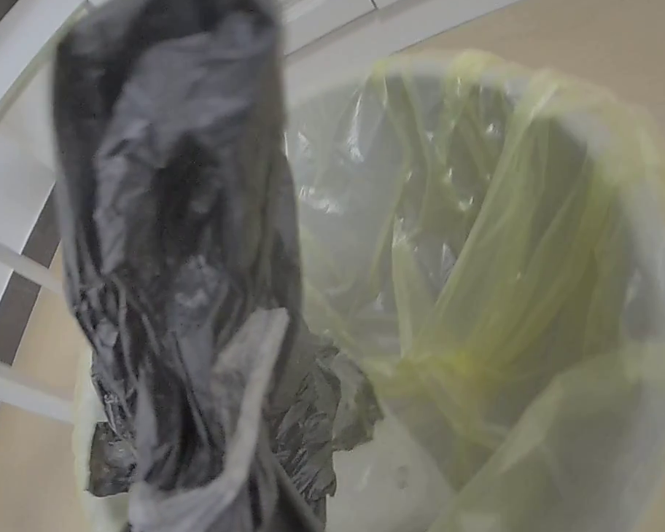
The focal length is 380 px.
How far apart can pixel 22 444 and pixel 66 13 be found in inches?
30.35

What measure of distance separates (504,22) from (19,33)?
1.889ft

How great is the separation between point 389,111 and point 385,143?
15 millimetres

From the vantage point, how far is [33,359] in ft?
2.192

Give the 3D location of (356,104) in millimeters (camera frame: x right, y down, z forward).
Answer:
(14, -72, 165)

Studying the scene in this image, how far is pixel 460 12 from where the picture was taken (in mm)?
494

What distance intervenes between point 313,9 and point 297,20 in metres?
0.028

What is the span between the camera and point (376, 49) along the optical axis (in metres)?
0.547

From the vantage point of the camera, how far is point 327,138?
0.176m

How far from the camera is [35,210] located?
84.8cm

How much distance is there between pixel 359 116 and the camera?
168 mm

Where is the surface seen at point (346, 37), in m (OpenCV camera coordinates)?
(0.038, -0.341, 0.526)

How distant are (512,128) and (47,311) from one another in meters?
0.985

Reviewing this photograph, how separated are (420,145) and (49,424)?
29.03 inches

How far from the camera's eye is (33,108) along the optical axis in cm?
55.9

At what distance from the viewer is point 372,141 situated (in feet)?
0.562

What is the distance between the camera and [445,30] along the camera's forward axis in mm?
520

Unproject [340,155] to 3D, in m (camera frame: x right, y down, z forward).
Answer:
(0.005, -0.052, 0.179)
